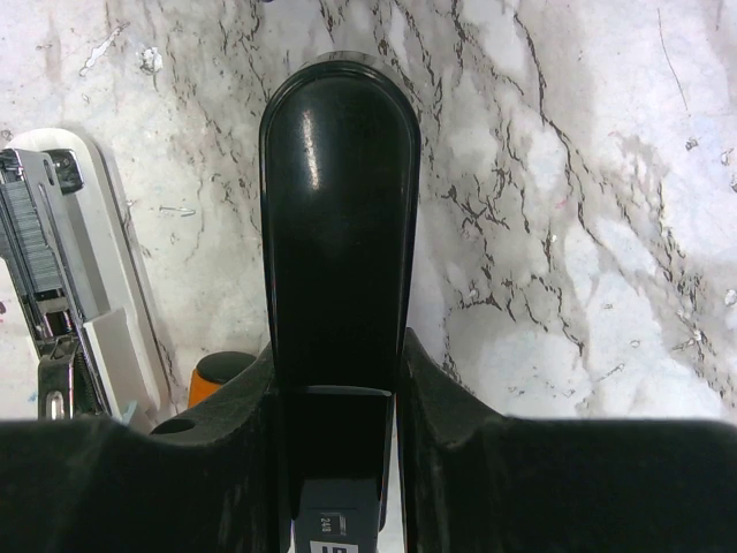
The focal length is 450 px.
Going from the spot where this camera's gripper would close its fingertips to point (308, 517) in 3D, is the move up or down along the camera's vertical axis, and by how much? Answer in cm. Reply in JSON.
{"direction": "down", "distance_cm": 4.2}

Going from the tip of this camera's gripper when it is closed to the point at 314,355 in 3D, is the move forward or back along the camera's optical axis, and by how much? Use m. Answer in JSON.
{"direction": "back", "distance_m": 0.058}

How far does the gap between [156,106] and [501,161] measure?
0.121m

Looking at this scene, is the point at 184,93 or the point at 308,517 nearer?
the point at 308,517

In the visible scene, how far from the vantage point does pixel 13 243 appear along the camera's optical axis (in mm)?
132

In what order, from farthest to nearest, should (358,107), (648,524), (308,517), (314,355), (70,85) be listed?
(70,85) > (308,517) > (314,355) > (358,107) > (648,524)

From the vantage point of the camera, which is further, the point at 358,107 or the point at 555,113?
the point at 555,113

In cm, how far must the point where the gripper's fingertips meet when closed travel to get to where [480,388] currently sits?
5.8

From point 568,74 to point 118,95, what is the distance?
15.5cm

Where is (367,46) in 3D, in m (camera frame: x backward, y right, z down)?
(-0.152, -0.001, -0.079)

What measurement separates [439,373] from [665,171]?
0.124m

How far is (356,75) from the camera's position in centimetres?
6.9

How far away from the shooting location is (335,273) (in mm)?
83

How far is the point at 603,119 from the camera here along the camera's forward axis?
0.157m

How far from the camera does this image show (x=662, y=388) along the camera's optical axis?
0.175 meters

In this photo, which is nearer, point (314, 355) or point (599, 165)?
point (314, 355)

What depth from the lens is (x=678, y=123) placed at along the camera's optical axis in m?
0.158

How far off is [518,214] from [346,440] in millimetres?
102

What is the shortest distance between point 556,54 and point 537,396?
4.89 inches

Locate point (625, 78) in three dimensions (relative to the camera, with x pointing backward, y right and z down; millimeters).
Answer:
(-155, 88, -70)

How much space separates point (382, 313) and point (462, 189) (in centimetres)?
8.8

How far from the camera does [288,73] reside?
152 millimetres

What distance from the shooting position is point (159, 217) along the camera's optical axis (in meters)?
0.159

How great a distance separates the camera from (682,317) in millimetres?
170

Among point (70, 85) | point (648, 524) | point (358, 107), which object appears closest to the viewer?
point (648, 524)

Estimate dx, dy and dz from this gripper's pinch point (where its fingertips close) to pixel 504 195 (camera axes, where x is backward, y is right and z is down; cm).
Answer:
(-1.2, 5.3, -5.0)

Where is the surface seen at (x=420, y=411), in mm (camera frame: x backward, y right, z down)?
(-79, 9, 23)
